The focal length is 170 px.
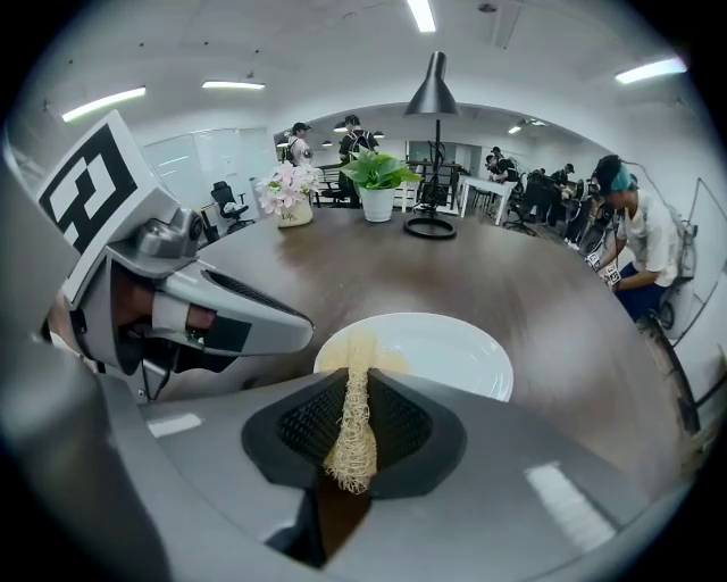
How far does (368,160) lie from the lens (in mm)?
386

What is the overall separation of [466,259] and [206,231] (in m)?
3.78

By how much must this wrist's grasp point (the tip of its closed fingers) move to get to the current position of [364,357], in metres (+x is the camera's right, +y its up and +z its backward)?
(0.009, 0.007, -0.001)

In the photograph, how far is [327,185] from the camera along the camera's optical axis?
3.33 meters

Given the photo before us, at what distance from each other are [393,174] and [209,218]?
3.81 m

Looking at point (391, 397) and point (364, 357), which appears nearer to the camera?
point (391, 397)

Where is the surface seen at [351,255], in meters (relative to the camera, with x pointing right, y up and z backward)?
(-0.019, 0.060, -0.322)

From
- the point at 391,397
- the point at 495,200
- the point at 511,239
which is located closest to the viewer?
the point at 391,397

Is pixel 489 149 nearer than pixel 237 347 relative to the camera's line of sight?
No

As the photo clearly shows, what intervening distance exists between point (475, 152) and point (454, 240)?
4.70 meters

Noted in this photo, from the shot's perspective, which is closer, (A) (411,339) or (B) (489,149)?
(A) (411,339)

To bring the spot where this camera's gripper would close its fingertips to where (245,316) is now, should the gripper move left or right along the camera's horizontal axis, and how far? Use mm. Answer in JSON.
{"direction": "left", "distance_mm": 53}

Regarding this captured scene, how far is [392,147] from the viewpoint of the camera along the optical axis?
348.3 cm

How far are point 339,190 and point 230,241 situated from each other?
3.16 metres

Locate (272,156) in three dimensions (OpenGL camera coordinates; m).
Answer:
(-2.233, 3.258, -3.385)

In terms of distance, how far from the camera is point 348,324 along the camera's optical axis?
190mm

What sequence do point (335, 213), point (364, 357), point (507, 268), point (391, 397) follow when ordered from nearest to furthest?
1. point (391, 397)
2. point (364, 357)
3. point (507, 268)
4. point (335, 213)

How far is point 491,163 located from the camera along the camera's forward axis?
2.40 meters

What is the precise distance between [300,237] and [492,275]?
42.9cm

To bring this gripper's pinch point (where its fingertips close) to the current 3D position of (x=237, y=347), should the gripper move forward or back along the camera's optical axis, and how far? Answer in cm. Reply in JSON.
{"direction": "back", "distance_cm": 2.8}

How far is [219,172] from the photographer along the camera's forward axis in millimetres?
2487

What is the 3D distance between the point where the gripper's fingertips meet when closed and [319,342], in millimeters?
76

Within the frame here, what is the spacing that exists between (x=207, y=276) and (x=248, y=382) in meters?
0.11

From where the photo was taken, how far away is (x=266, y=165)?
10.989 feet

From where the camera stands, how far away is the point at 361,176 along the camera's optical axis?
0.40m

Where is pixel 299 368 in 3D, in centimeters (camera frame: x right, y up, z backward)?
(-5.9, -7.8, -14.9)

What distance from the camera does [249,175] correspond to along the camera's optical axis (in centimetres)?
307.6
